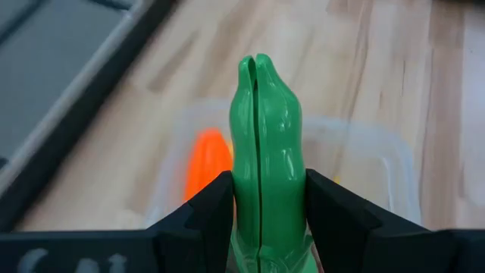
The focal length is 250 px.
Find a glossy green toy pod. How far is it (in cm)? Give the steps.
Position in the image: (271, 241)
Endpoints: (232, 168), (303, 161)
Apparent span = √((303 - 232)² + (168 - 161)²) = 71 px
Actual span ≈ 2.7 cm
Distance = focal length × actual span / apparent span = 250 × 2.7 / 71 = 9.5 cm
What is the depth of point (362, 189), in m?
0.23
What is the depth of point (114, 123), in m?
0.25
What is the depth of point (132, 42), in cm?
27.8
